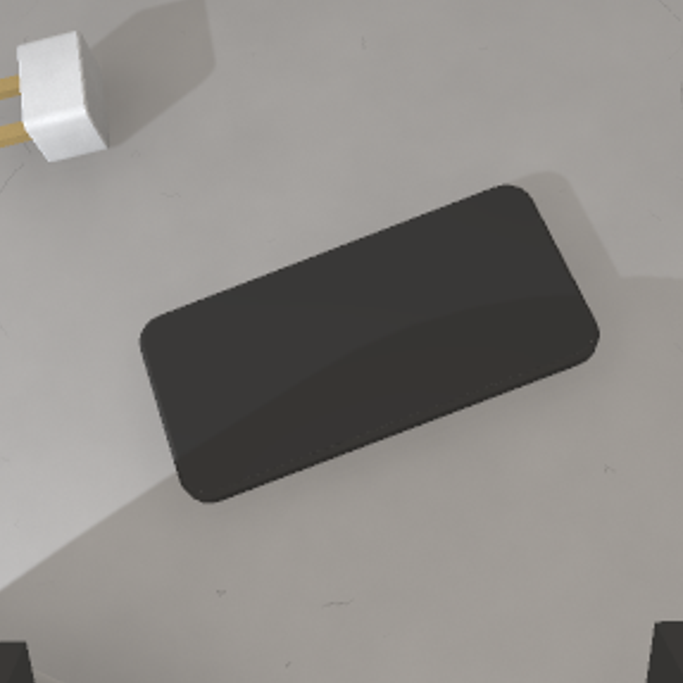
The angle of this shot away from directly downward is 24 deg.
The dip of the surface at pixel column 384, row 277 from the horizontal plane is 0 deg.
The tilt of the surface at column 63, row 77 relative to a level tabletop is 0 deg.
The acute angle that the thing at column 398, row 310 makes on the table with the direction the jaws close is 18 deg.
